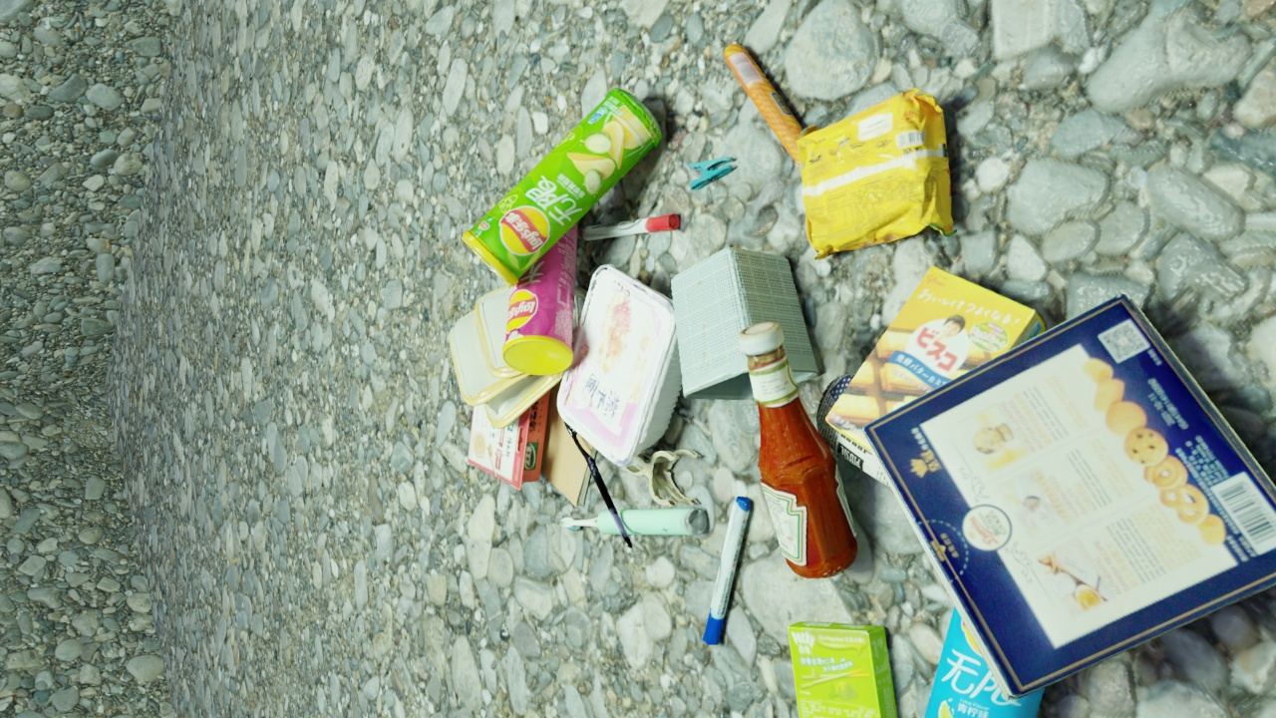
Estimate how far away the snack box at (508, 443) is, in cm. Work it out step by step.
Opposite edges: (468, 463), (551, 394)
Physical span across the line of sight ≈ 12.6 cm
Span in the image = √((551 - 468)² + (463 - 394)²) = 108 px
Focal length ≈ 910 px
Depth = focal length · physical span / span in the image = 910 · 12.6 / 108 = 106.2 cm
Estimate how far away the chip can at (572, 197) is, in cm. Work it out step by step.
Opposite edges: (485, 263), (646, 106)
Physical span across the line of sight ≈ 22.3 cm
Span in the image = √((646 - 485)² + (263 - 106)²) = 225 px
Depth = focal length · physical span / span in the image = 910 · 22.3 / 225 = 90.2 cm
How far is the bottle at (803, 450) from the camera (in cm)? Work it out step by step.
Opposite edges: (759, 322), (825, 578)
Physical span across the line of sight ≈ 20.6 cm
Span in the image = √((825 - 759)² + (578 - 322)²) = 264 px
Depth = focal length · physical span / span in the image = 910 · 20.6 / 264 = 71.0 cm
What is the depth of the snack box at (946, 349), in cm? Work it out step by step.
Opposite edges: (836, 441), (1029, 306)
Physical span across the line of sight ≈ 16.6 cm
Span in the image = √((1029 - 836)² + (441 - 306)²) = 236 px
Depth = focal length · physical span / span in the image = 910 · 16.6 / 236 = 64.0 cm
